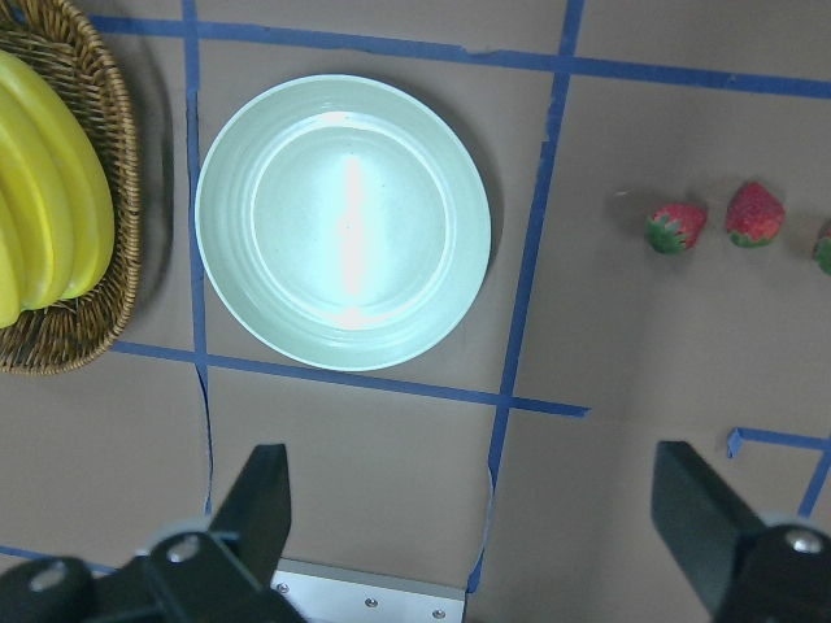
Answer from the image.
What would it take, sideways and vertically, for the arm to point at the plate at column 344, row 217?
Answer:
7.2 cm left, then 4.7 cm up
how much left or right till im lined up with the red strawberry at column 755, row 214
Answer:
18.0 cm right
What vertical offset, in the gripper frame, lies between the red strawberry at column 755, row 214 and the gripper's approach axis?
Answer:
5.2 cm up
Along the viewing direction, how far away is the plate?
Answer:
about 41.3 cm
